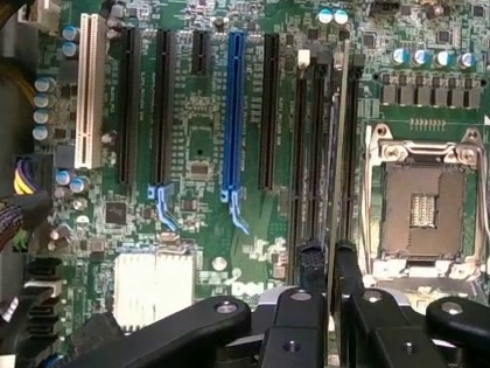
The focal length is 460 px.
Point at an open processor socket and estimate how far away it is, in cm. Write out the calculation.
Position in the image: (421, 208)
Edge pixels: (426, 141), (426, 277)
Size in the image = 277 - 141 = 136 px
Actual size: about 8.2 cm
Distance from the camera = focal length * actual size / size in the image = 460 * 8.2 / 136 = 27.7 cm
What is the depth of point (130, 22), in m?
0.270
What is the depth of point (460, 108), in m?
0.280
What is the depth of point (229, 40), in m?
0.263
